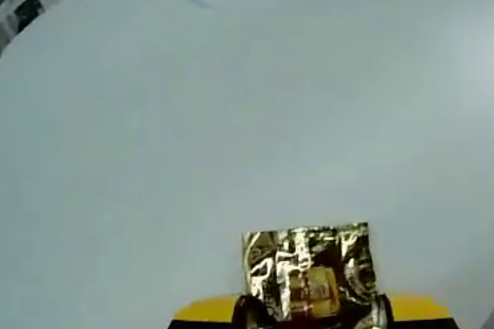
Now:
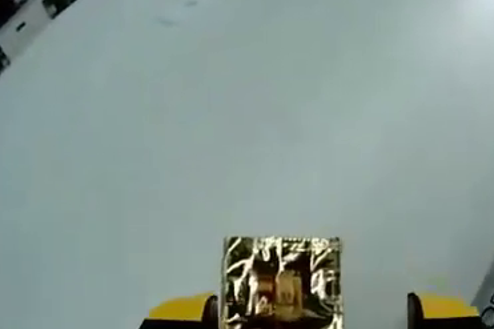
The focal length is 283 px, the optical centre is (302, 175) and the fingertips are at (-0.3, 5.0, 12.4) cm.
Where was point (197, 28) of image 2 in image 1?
[232, 14]
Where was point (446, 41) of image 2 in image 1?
[485, 76]
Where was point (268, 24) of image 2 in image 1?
[306, 23]
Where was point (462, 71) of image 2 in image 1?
out of view
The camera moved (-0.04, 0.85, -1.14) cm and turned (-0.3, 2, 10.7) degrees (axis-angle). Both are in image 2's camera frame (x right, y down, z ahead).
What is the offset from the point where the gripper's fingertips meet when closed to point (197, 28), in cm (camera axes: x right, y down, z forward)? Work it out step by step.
Same point in image 1: (232, 14)
Lens distortion: too large to triangulate
Estimated depth ≈ 25.2 cm
Right of the camera ≈ -11.0 cm
Down from the camera ≈ -15.4 cm
From the fingertips = (right, down, depth) − fingertips = (-11.0, -15.4, 25.2) − (-0.3, 5.0, 12.4) = (-10.7, -20.4, 12.8) cm
Between the fingers? no
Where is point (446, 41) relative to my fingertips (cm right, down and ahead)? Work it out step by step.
Same point in image 1: (485, 76)
Lens distortion: too large to triangulate
Estimated depth ≈ 21.7 cm
Right of the camera ≈ 13.4 cm
Down from the camera ≈ -12.5 cm
From the fingertips = (right, down, depth) − fingertips = (13.4, -12.5, 21.7) − (-0.3, 5.0, 12.4) = (13.7, -17.5, 9.3) cm
Between the fingers? no
